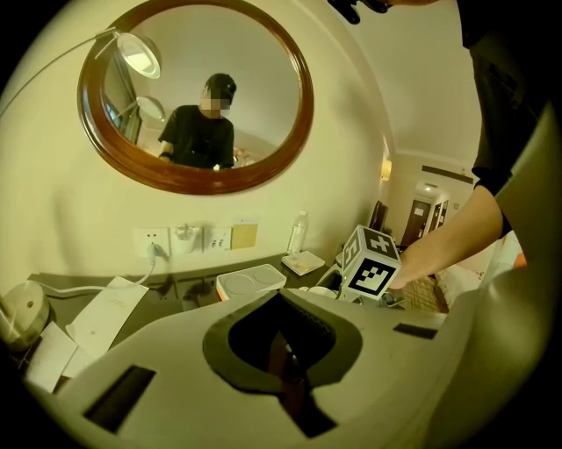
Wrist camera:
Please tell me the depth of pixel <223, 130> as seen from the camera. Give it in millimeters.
Pixel <223, 130> appears at a camera distance of 317 millimeters.
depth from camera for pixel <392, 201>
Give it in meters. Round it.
In camera coordinates, pixel <392, 201> has a depth of 2.76 meters.
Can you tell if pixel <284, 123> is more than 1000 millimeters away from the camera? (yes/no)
No.
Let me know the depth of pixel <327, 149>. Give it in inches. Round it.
Looking through the camera, pixel <327, 149> is about 26 inches away.
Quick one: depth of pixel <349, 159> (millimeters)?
The range from the camera to pixel <349, 159> is 854 millimeters.
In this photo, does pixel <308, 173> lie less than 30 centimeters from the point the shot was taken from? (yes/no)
No.
